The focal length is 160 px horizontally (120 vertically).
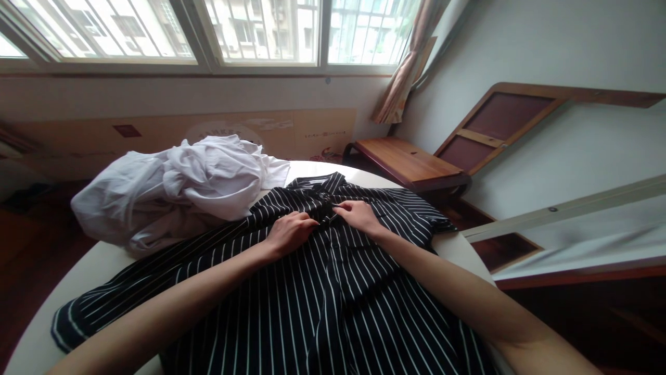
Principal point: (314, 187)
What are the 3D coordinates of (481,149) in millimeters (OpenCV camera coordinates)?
(1069, -326, 1053)

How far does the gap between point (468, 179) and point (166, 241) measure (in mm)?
1507

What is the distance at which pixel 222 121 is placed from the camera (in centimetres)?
113.8

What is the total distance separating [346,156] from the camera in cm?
151.9

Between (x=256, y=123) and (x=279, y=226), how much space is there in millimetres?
1185

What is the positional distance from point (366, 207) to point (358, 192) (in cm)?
12.8

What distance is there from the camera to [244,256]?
0.886 ft

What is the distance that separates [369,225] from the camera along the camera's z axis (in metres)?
0.315

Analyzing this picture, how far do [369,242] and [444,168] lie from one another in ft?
3.456

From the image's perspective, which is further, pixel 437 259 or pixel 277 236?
pixel 277 236

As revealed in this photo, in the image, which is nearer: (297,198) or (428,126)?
(297,198)

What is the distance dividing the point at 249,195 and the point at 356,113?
57.27 inches

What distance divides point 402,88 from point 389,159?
689mm

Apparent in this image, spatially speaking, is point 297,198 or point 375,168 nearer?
point 297,198

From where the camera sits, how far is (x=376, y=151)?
1229mm

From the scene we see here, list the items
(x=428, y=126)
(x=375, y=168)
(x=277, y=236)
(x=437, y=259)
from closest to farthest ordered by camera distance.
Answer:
(x=437, y=259) < (x=277, y=236) < (x=375, y=168) < (x=428, y=126)

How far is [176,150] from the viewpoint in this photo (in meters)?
0.372

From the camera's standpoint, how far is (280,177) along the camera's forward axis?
1.800ft

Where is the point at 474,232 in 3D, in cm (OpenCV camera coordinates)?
(69.3, 25.6, 70.9)

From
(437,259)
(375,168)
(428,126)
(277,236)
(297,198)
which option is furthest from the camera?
(428,126)

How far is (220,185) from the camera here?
0.334 meters

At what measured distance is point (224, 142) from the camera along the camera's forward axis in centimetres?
41.3

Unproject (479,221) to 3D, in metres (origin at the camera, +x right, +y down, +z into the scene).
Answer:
(1.142, 0.306, 1.133)
